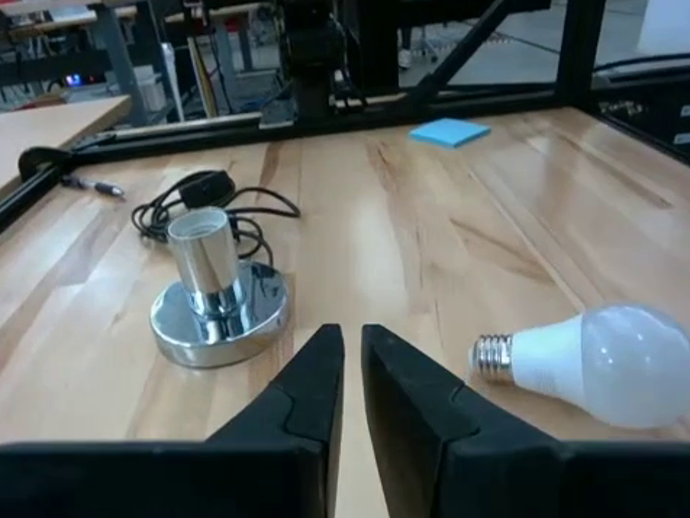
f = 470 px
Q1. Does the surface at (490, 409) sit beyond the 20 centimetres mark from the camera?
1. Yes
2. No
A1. 2. No

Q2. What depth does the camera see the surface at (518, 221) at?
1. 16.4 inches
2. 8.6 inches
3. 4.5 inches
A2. 1. 16.4 inches

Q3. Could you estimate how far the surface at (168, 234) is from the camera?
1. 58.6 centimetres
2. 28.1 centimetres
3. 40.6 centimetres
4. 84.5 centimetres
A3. 2. 28.1 centimetres

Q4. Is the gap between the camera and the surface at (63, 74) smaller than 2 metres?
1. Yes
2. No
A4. 2. No

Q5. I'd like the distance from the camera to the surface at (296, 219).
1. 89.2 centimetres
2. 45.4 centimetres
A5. 2. 45.4 centimetres

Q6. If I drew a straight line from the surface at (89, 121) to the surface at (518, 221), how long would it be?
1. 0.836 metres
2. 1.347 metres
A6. 1. 0.836 metres

